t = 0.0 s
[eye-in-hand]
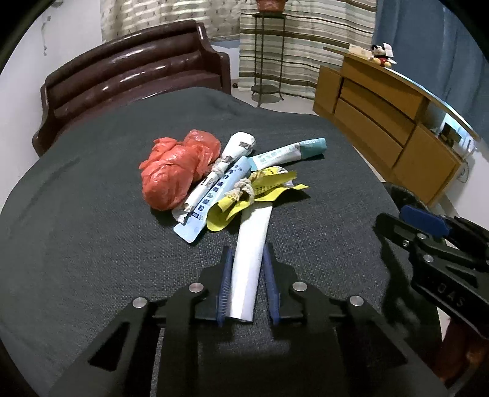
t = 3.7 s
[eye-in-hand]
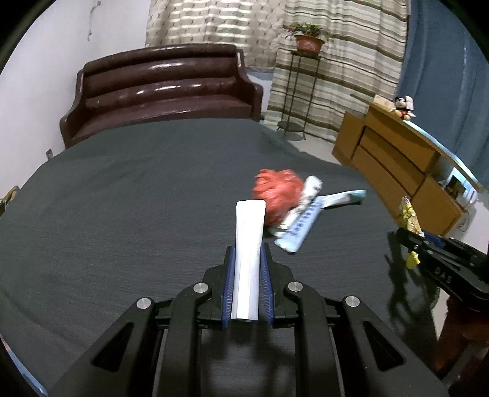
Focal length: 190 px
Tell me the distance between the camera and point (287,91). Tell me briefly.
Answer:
Roughly 173cm from the viewpoint.
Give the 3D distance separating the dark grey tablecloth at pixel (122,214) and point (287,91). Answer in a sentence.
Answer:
That's roughly 207cm.
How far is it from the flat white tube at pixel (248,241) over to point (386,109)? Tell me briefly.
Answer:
Just about 157cm.
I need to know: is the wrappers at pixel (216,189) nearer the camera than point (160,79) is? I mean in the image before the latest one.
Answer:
Yes
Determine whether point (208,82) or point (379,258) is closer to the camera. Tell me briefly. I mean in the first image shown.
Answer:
Should be point (379,258).
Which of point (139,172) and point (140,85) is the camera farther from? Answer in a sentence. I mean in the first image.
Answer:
The farther one is point (140,85).
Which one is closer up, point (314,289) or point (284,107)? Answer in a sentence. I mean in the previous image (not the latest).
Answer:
Point (314,289) is in front.
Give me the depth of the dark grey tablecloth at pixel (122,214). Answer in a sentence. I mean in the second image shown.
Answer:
The dark grey tablecloth at pixel (122,214) sits about 19cm away.
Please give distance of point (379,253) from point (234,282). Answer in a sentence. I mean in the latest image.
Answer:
I get 19cm.
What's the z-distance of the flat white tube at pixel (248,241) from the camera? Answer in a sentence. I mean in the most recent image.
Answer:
It's 12cm away.
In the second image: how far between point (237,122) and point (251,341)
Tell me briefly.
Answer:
About 50cm.
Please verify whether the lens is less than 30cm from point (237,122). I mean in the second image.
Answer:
No
